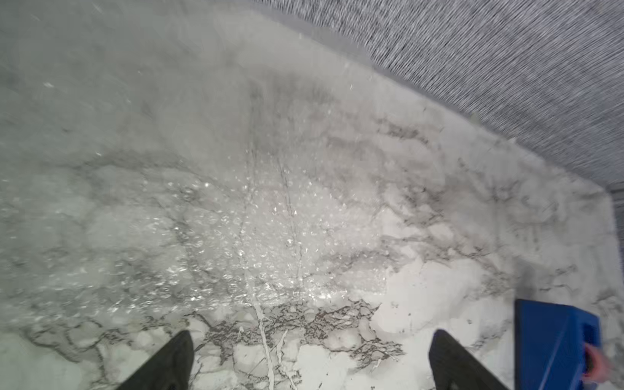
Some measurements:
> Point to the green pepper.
I'd need a view that shows the green pepper, and this one doesn't.
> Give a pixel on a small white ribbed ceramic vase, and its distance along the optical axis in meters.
I don't see any small white ribbed ceramic vase in this image.
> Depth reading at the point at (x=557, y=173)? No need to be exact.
The depth is 0.49 m.
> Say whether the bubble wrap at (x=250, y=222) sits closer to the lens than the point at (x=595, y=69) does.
Yes
